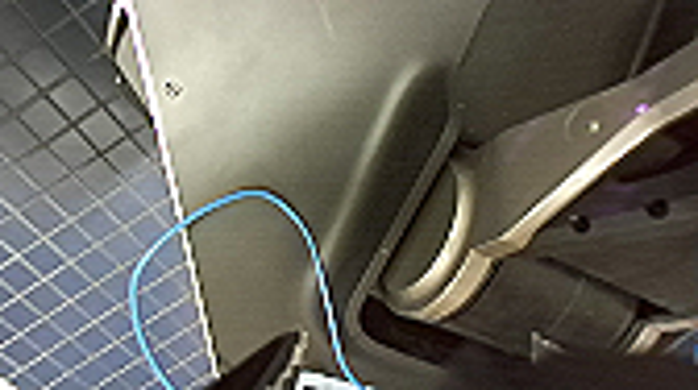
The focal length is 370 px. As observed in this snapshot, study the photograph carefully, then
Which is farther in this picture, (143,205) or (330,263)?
(143,205)

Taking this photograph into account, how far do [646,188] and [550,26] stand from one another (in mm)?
237

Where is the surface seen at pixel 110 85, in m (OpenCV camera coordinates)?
(-0.326, -0.167, 0.516)

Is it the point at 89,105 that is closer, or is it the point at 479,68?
the point at 479,68

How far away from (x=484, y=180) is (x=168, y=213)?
0.512m

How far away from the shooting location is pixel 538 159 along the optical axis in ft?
0.660

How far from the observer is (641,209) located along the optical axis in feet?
0.535

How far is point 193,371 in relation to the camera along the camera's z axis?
685mm

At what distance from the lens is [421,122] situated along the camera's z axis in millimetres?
270

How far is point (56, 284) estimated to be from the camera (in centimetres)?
59.2

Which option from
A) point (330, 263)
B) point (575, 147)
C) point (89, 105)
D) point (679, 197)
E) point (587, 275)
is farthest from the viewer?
point (89, 105)

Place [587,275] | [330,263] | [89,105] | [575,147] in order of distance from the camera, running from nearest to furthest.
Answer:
[575,147]
[587,275]
[330,263]
[89,105]

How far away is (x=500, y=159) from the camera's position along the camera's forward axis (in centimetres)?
22.1

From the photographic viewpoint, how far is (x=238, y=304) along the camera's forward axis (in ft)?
0.945

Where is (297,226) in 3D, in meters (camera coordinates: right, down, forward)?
(-0.036, 0.017, 0.287)

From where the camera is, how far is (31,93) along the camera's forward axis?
0.504 meters

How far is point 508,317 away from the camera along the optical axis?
237 mm

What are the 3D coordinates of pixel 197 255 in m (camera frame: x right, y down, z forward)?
(-0.108, 0.037, 0.273)

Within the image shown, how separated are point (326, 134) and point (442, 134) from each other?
8.5 centimetres

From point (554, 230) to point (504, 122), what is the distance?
0.572 feet

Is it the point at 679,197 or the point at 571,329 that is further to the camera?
the point at 571,329

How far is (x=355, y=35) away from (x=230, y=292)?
0.214 metres

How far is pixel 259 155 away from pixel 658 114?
0.230 m
